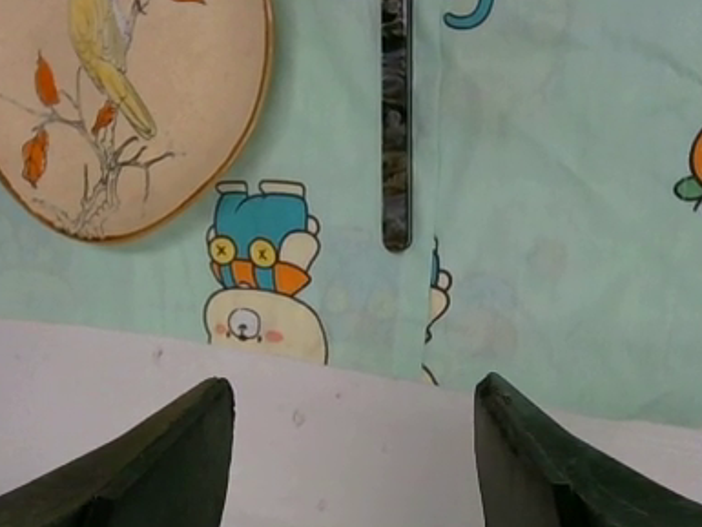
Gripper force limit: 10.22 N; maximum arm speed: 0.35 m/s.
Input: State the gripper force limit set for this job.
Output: The gripper force limit is 10.22 N.
Input: depth of the spot at (427, 37)
No need to be exact.
Output: 30cm
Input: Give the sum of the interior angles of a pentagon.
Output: 540 degrees
Input: How far are the spot at (646, 332) and the plate at pixel (110, 44) from each other? No need to be exact.
Output: 29cm
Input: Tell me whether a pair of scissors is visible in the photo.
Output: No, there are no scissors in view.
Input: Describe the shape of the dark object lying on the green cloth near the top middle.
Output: Long, thin and straight with rounded corners
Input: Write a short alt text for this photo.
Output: Two dark gripper fingers reach over a pale surface and a mint-green cloth with cartoon prints, near a plate decorated with a bird.
Input: What is the depth value of the plate at pixel (110, 44)? No need to be exact.
Output: 37cm
